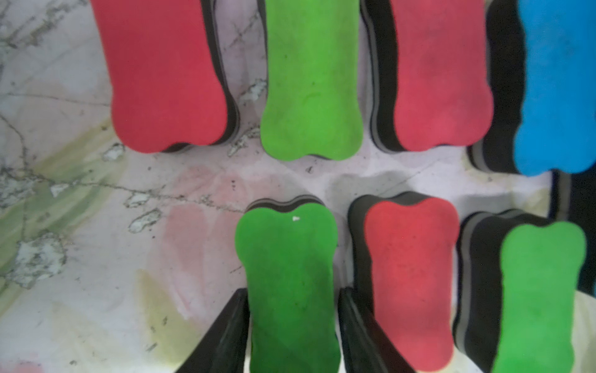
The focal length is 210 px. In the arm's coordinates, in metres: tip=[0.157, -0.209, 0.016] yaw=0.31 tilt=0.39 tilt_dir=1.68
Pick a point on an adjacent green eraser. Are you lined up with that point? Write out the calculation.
Adjacent green eraser: pixel (311, 122)
Going straight down, the gripper lands at: (294, 300)
Offset right in the image: about 0.005 m
Offset up in the image: about 0.071 m
Image right, in the arm's axes = (cos(yaw), sin(yaw)) = (cos(0.31), sin(0.31)) = (0.952, 0.305)
Image up, in the arm's axes = (-sin(yaw), cos(yaw)) = (-0.305, 0.952)
Move = offset right * image right + offset up * image up = 0.005 * (0.952, 0.305) + 0.071 * (-0.305, 0.952) = (-0.017, 0.069) m
New position = tip + move = (0.157, -0.209) + (-0.017, 0.069) = (0.140, -0.140) m
Distance to move = sqrt((-0.017)^2 + 0.069^2) = 0.071 m
Lined up (within 0.02 m)? 0.071 >= 0.02, so no
